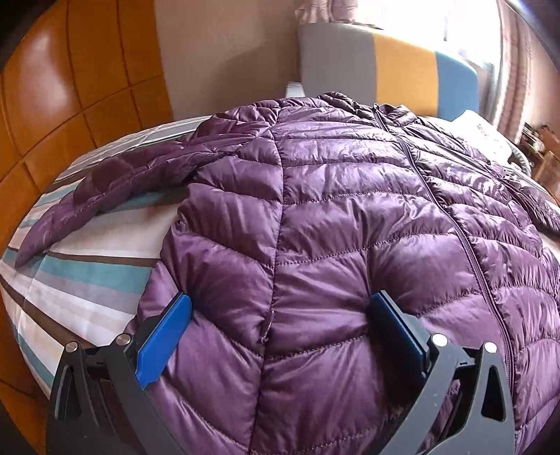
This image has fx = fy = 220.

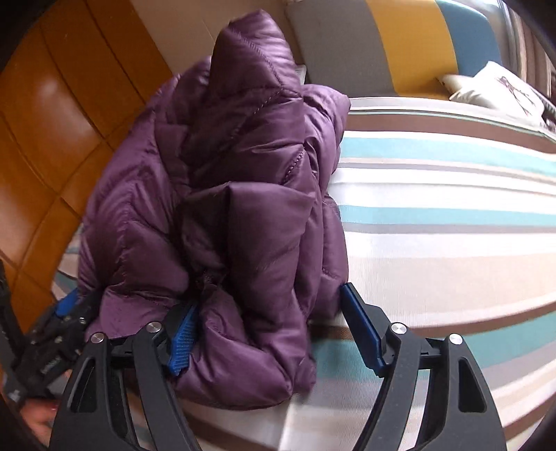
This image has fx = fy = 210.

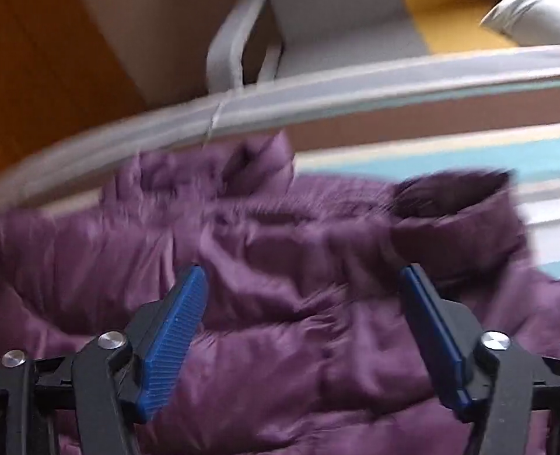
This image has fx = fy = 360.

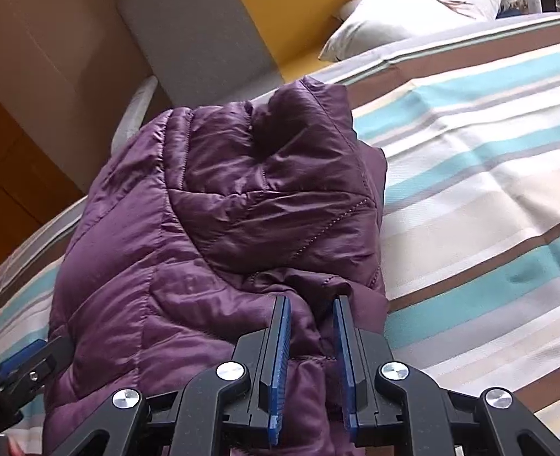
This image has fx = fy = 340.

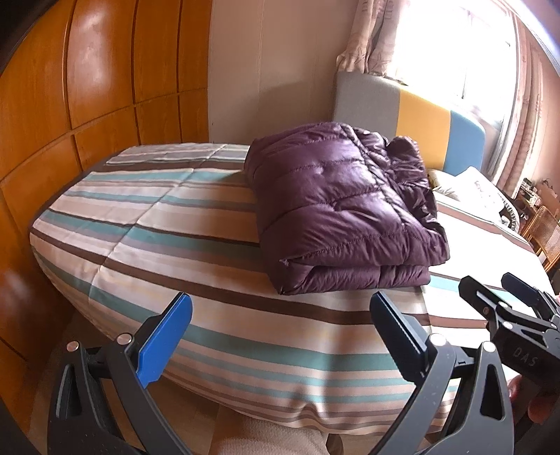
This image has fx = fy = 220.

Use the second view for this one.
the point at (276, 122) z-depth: 0.085 meters
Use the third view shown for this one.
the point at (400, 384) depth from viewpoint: 0.142 meters
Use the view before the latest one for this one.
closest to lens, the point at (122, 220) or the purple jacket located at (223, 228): The purple jacket located at (223, 228)
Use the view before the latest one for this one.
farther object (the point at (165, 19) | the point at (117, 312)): The point at (165, 19)
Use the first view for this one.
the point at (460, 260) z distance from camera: 0.105 meters
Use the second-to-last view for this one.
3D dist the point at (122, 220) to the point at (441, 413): 0.201 meters
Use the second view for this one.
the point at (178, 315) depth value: 0.078 meters
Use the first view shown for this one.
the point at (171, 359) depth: 0.084 meters
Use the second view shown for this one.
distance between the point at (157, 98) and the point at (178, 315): 0.181 meters
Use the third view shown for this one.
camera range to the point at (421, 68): 0.324 meters
